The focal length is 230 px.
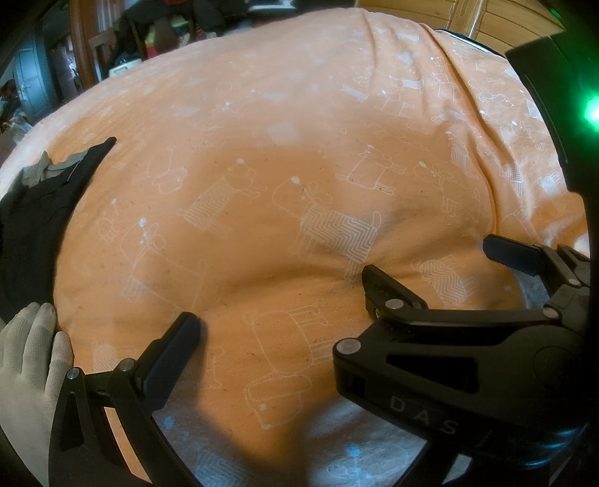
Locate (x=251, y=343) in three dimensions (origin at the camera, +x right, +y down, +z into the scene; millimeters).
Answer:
(-24, 50, 111)

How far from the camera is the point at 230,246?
0.148 m

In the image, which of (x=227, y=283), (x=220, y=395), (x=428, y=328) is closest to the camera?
(x=428, y=328)

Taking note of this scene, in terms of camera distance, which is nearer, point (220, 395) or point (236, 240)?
point (220, 395)

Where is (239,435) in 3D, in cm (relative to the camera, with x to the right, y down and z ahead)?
(-3.1, 9.9, 8.8)

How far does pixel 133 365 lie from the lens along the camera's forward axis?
0.069m

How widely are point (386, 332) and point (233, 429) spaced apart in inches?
3.70

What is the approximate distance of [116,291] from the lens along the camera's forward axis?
124mm

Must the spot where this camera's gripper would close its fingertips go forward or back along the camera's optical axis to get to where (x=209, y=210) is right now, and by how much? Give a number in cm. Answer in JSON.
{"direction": "forward", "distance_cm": 3.1}

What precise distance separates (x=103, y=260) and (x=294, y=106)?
0.231 meters

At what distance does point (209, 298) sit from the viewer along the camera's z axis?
0.135 metres

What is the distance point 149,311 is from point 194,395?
0.193 ft

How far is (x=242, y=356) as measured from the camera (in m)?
0.109

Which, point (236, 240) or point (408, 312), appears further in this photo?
point (236, 240)

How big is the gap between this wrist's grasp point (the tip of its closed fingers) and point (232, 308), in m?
0.040

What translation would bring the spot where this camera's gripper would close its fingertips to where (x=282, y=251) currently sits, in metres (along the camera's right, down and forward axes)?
(-0.010, -0.032, 0.014)

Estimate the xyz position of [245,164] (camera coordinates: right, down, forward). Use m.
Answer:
(-0.044, -0.069, 0.181)

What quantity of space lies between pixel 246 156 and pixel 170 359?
0.164m

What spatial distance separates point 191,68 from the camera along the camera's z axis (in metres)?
0.318

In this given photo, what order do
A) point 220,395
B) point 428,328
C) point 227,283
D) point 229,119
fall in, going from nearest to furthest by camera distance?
1. point 428,328
2. point 220,395
3. point 227,283
4. point 229,119

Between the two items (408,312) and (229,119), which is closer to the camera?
(408,312)

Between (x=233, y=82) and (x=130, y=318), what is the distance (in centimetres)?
29.3

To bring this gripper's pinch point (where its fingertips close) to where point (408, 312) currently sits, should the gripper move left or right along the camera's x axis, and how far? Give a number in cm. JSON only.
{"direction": "right", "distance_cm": 4.1}

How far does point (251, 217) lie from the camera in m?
0.157

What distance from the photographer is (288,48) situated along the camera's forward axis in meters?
0.304

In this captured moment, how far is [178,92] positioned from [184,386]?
0.357m

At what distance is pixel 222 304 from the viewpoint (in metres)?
0.134
